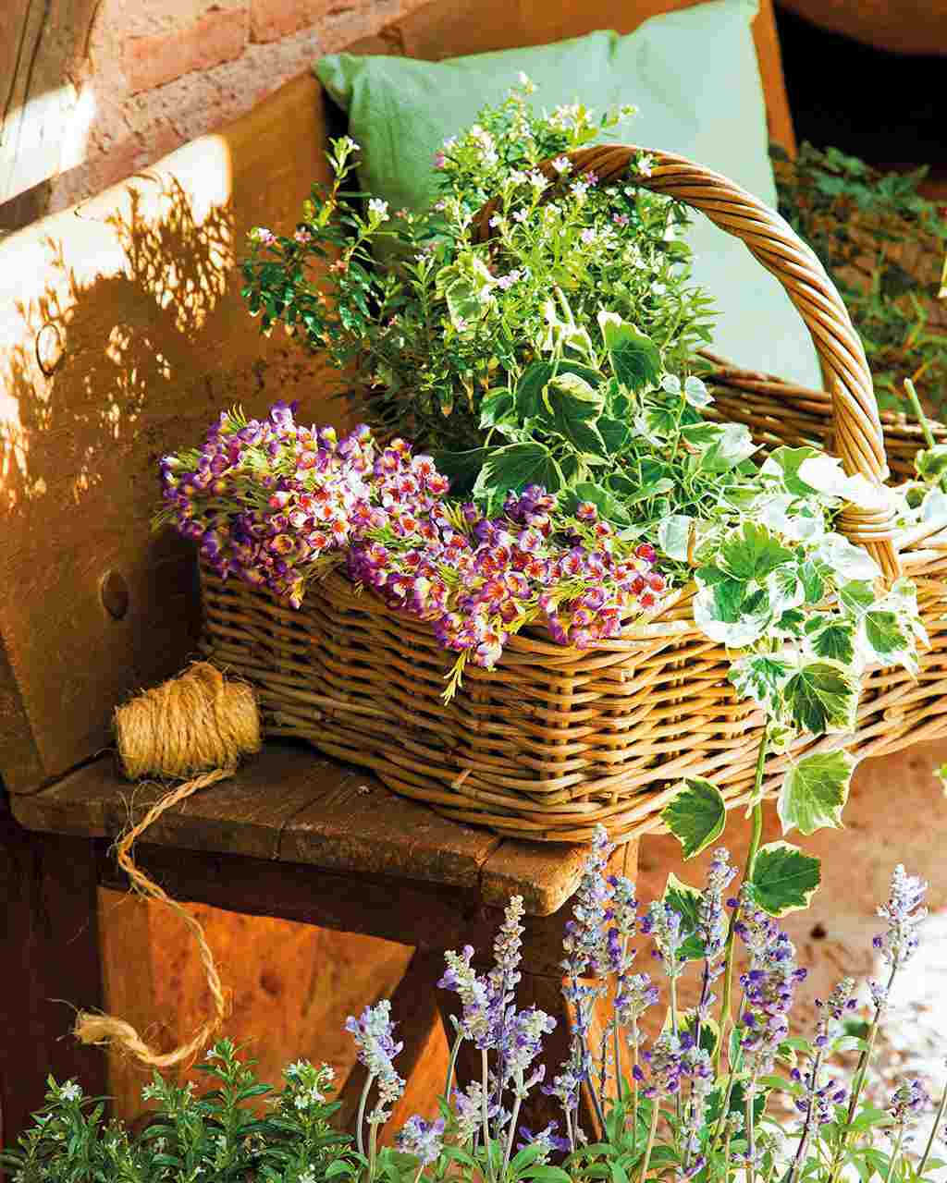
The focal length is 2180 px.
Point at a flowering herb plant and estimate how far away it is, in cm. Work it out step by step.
Location: (466, 283)
Opposite edges: (264, 322), (683, 219)
Span in pixels = sqrt((683 - 264)**2 + (322 - 219)**2) = 431 px
Physical span ~ 31.0 cm
Depth = focal length * physical span / span in pixels = 2180 * 31.0 / 431 = 156.8 cm
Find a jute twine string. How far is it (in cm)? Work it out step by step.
Location: (205, 757)
Opposite edges: (144, 1063), (198, 662)
Span in pixels = sqrt((198 - 144)**2 + (1063 - 662)**2) = 405 px
Physical span ~ 27.9 cm
Depth = focal length * physical span / span in pixels = 2180 * 27.9 / 405 = 150.2 cm
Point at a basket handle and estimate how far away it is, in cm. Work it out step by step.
Location: (804, 297)
Opposite edges: (630, 144), (900, 570)
Span in pixels = sqrt((900 - 630)**2 + (570 - 144)**2) = 504 px
Physical span ~ 32.6 cm
Depth = focal length * physical span / span in pixels = 2180 * 32.6 / 504 = 141.0 cm
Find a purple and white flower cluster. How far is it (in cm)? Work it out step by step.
Location: (401, 535)
Opposite edges: (164, 471), (654, 606)
Span in pixels = sqrt((654 - 164)**2 + (606 - 471)**2) = 508 px
Physical span ~ 32.2 cm
Depth = focal length * physical span / span in pixels = 2180 * 32.2 / 508 = 138.2 cm
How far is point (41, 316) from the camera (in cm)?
152.3
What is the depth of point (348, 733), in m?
1.503
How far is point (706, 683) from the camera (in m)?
1.420
